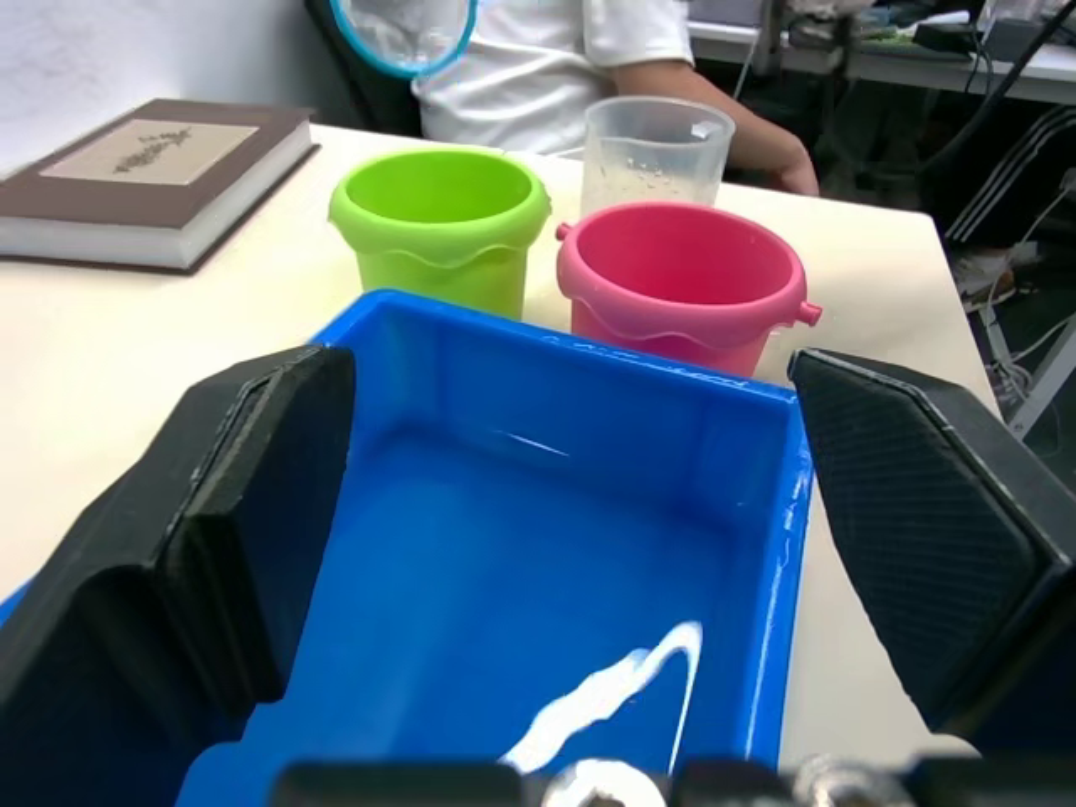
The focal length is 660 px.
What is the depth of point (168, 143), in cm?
54.1
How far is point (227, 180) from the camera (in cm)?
49.1
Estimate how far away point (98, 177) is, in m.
0.488
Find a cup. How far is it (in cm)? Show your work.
Position in the image: (458, 239)
Endpoints: (332, 202), (533, 241)
Apparent span = sqrt((533 - 332)^2 + (241 - 202)^2) = 205 px
Real span ≈ 10.0 cm
Distance from the camera = focal length * real span / apparent span = 660 * 10.0 / 205 = 32.2 cm
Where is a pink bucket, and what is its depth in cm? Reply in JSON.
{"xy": [681, 259], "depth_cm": 34.8}
